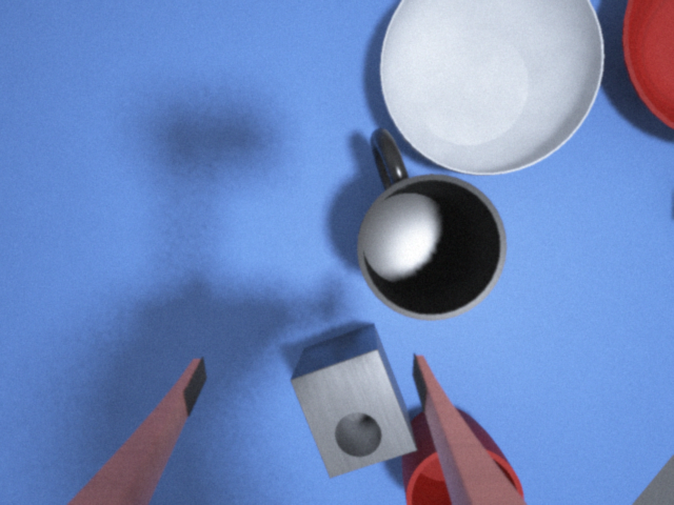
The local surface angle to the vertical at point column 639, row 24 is 56°.
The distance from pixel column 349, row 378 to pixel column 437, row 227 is 127 mm.
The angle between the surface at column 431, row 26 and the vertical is 50°.
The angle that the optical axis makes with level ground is 84°.
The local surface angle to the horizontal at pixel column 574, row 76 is 62°.
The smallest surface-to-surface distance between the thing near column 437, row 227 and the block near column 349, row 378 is 33 mm.
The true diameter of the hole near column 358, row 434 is 30 mm.
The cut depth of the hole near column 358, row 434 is 42 mm.
